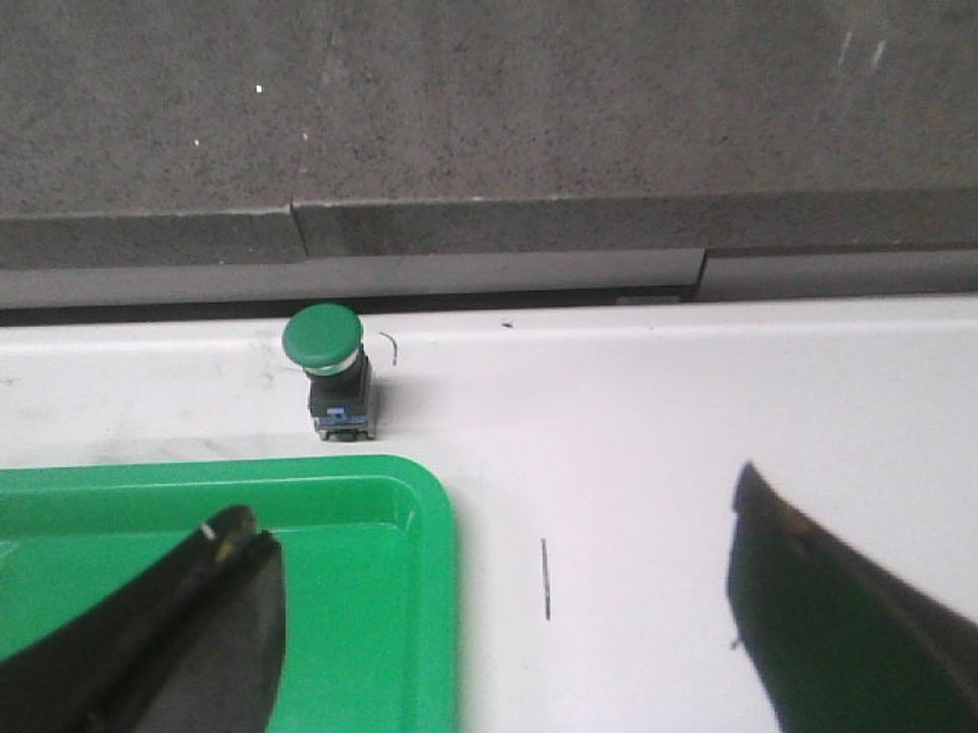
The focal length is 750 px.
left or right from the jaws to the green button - left
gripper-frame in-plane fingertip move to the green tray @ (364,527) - left 64mm, then down 143mm
